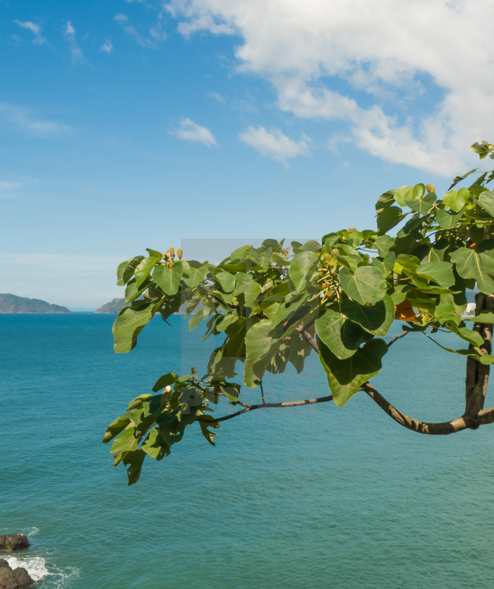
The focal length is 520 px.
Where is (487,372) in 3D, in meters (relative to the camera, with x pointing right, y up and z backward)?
(1.47, -0.48, -3.20)

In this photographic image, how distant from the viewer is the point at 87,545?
2331cm

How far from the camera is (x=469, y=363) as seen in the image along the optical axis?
3.50 m

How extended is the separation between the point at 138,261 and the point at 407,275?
1382mm

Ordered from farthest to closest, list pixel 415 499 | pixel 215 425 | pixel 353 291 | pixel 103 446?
pixel 103 446 > pixel 415 499 > pixel 215 425 > pixel 353 291

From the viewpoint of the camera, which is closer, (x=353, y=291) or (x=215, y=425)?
(x=353, y=291)

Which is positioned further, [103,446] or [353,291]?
[103,446]

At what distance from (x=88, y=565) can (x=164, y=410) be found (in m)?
22.1

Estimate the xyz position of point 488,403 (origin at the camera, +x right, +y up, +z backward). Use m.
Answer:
(20.28, -9.20, -43.89)

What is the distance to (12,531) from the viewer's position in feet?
80.1

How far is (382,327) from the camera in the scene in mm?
2060

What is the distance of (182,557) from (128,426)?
21.7 m

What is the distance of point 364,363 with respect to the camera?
226 cm

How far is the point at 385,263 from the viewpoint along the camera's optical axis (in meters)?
2.51

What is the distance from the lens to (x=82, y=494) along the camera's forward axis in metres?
29.3

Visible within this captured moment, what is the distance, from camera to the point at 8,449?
1462 inches

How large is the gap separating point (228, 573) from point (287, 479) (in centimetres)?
1074

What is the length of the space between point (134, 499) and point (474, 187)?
2943cm

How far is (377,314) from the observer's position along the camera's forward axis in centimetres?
211

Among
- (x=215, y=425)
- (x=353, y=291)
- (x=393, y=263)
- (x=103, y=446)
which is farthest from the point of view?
(x=103, y=446)

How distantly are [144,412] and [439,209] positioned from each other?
2.06 m

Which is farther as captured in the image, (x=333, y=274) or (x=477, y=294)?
(x=477, y=294)

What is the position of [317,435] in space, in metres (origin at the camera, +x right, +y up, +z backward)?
(5.45, -10.97, -40.47)
